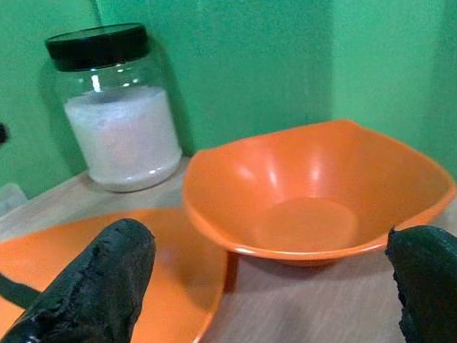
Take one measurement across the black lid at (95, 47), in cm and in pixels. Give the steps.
Physical size ≈ 9.2 cm
Opposite edges: (50, 55), (147, 39)
Apparent size = √((147 − 50)² + (55 − 39)²) = 98 px
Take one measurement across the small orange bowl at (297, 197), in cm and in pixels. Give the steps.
Physical size ≈ 18.2 cm
Opposite edges: (191, 220), (440, 167)
Apparent size = √((440 − 191)² + (220 − 167)²) = 255 px
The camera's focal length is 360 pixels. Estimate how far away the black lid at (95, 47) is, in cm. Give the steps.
Depth = focal length × physical size / apparent size = 360 × 9.2 / 98 = 33.8 cm
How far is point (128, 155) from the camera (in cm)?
38.7
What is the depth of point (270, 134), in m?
0.344
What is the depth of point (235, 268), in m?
0.279
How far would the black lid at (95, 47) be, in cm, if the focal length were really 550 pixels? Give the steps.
Depth = focal length × physical size / apparent size = 550 × 9.2 / 98 = 51.6 cm
